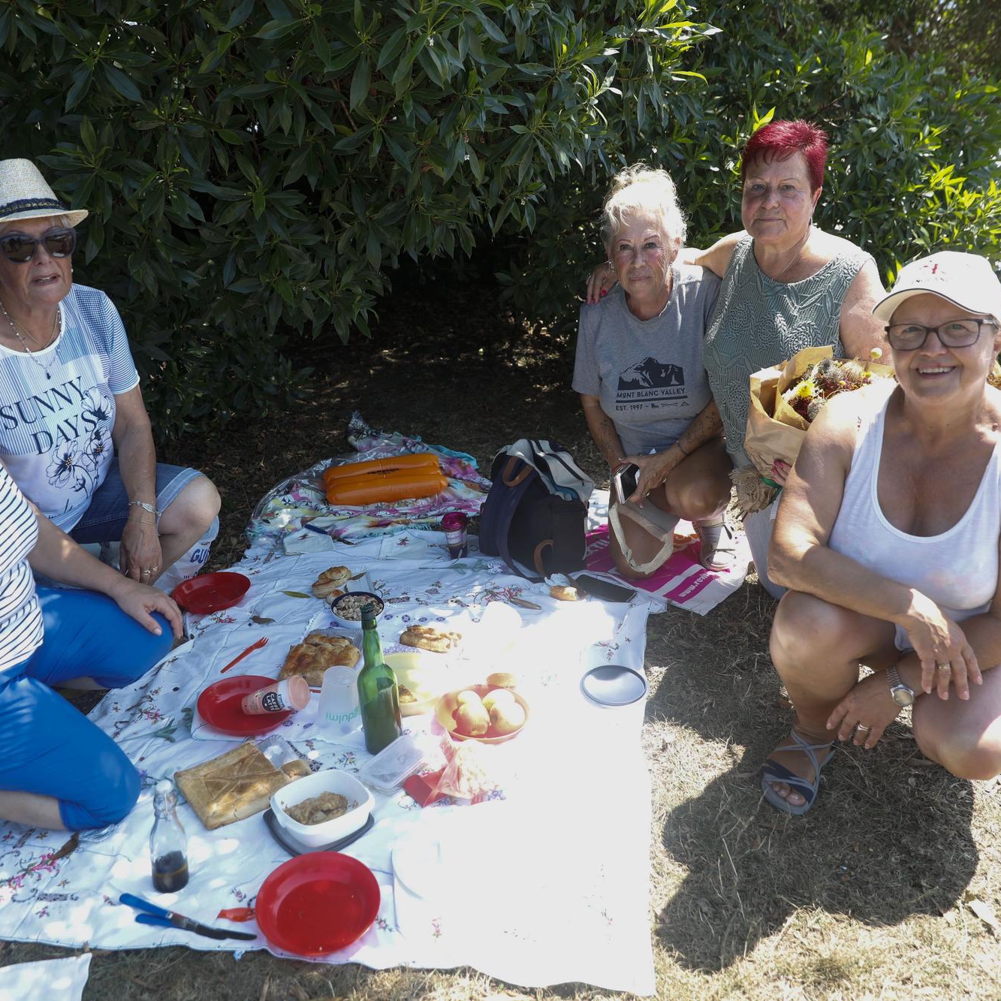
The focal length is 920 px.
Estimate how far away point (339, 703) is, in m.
3.262
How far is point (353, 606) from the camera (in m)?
3.881
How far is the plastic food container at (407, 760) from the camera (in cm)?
299.8
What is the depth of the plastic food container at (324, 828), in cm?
276.6
